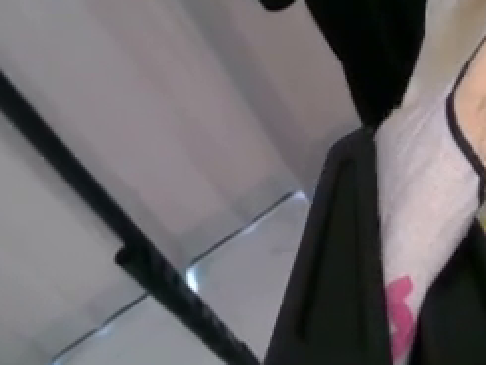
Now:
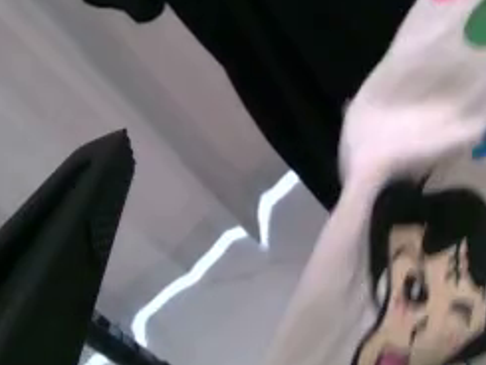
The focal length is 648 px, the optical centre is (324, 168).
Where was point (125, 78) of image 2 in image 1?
[222, 33]
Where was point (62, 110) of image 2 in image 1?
[157, 54]
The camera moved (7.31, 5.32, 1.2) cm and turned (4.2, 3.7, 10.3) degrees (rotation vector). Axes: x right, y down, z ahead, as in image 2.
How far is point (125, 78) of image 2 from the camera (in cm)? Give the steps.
Same point in image 1: (222, 33)
Lens distortion: small
Without the rotation = (222, 33) rotated by (-4.2, -3.7, -10.3) degrees = (162, 104)
Disparity in x = 162 - 125 = 37 px
Pixels from centre = 162 - 324 = -162 px
Depth = (focal length * move right - pixels from centre * move ahead) / disparity = (648 * 7.31 - (-162) * 1.2) / 37 = (4736.88 - (-194.4)) / 37 = 4931.28 / 37 = 133.3 cm
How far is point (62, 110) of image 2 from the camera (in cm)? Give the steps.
Same point in image 1: (157, 54)
Lens distortion: small
Without the rotation = (157, 54) rotated by (-4.2, -3.7, -10.3) degrees = (100, 136)
Disparity in x = 100 - 62 = 38 px
Pixels from centre = 100 - 324 = -224 px
Depth = (focal length * move right - pixels from centre * move ahead) / disparity = (648 * 7.31 - (-224) * 1.2) / 38 = (4736.88 - (-268.8)) / 38 = 5005.68 / 38 = 131.7 cm
